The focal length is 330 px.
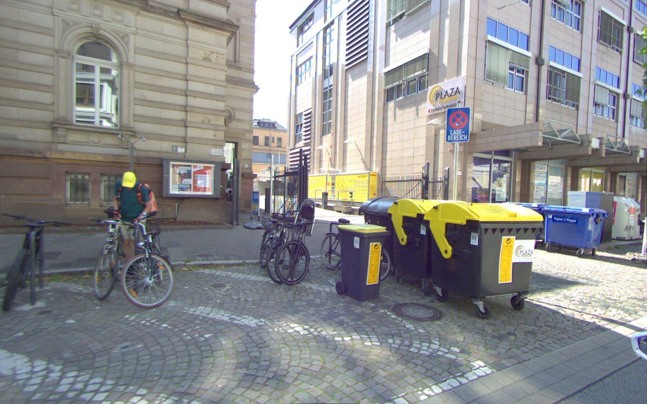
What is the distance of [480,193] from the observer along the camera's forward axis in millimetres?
17796

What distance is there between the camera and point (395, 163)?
19.4 metres

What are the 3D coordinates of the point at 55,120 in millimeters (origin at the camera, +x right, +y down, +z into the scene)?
(-7481, -2226, 9161)

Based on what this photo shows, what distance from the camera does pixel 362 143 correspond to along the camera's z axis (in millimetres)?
22246

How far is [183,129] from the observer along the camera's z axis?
11000 millimetres

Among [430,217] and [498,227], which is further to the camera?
[430,217]

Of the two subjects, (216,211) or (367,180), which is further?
(367,180)

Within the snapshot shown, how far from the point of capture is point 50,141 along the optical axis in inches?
365

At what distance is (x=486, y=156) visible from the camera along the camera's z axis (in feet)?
59.2

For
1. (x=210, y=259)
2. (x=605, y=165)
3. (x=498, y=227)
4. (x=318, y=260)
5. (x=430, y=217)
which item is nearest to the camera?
(x=498, y=227)

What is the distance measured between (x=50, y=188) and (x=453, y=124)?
10688mm

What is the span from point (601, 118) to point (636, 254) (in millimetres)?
18085

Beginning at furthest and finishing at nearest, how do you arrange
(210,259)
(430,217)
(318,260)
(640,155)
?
(640,155), (318,260), (210,259), (430,217)

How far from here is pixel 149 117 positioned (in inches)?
414

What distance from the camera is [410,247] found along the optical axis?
5.51 m

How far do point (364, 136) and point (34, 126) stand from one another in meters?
16.6

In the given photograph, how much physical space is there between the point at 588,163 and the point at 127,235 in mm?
25232

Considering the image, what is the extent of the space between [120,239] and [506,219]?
5.81m

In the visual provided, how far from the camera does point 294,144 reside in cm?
3186

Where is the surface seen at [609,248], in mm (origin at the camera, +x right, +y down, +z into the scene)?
(8639, 1293, 10104)

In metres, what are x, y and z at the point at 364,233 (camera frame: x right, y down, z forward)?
(0.56, 0.41, 4.77)

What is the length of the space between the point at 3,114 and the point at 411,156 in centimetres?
1626

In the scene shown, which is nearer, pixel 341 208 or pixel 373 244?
pixel 373 244
